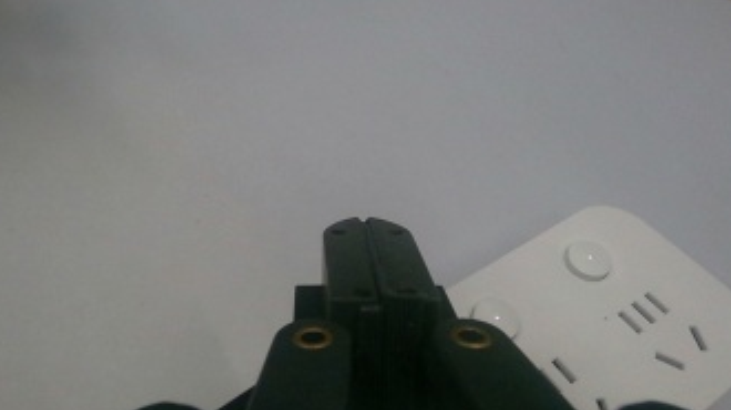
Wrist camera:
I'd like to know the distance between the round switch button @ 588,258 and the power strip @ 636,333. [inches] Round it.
1 inch

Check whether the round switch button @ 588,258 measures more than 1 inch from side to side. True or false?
False

